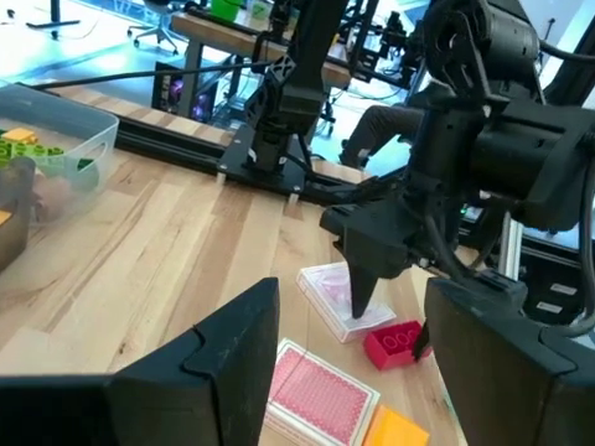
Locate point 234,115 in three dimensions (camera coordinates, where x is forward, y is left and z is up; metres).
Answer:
(2.652, 0.404, 0.698)

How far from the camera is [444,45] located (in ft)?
0.913

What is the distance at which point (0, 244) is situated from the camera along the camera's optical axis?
1.085ft

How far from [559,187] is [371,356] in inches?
8.60

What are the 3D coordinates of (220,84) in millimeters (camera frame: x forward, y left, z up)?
(2763, 521, 936)

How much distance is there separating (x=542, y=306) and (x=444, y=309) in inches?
27.16

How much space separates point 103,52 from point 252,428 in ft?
14.189

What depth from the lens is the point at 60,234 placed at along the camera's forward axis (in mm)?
402

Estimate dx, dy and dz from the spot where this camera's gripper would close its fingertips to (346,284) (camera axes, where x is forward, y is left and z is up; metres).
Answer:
(0.320, -0.036, -0.046)

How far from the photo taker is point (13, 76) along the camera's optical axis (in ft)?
9.220

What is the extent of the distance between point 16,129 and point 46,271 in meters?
0.213

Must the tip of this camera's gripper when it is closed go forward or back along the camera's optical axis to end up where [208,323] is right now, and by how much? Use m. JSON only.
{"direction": "back", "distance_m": 0.031}

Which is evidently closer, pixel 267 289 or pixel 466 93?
pixel 267 289

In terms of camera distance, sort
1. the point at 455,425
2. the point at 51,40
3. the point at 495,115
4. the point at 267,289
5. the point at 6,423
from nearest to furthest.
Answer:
the point at 6,423
the point at 267,289
the point at 495,115
the point at 455,425
the point at 51,40

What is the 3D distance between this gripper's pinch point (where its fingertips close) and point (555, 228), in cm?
19.9

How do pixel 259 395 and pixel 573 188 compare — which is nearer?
pixel 259 395

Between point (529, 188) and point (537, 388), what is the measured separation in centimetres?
21.5

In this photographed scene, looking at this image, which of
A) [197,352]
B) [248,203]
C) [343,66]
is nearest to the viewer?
[197,352]

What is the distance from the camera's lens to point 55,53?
336.8cm

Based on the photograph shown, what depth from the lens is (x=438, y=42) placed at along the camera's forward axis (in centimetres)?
27.8

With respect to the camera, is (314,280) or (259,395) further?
(314,280)

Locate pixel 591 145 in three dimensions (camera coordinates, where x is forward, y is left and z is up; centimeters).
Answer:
(22.7, -17.5, 4.6)

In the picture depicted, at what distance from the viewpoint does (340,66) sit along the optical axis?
1749 mm

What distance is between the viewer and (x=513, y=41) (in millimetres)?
270

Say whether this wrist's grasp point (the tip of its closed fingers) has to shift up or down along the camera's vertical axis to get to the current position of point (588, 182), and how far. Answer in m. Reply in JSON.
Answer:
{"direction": "up", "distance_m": 0.045}

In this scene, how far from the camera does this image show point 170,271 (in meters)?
0.399

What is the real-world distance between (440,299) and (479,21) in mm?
247
